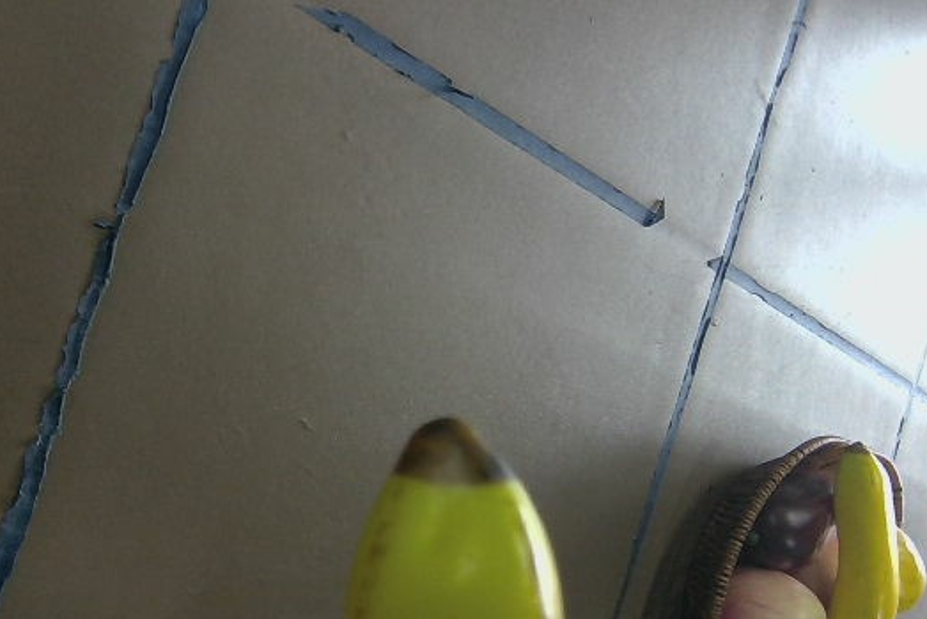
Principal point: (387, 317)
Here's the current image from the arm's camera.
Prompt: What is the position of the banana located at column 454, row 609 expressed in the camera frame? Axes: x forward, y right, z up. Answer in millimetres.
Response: (128, 10, -46)

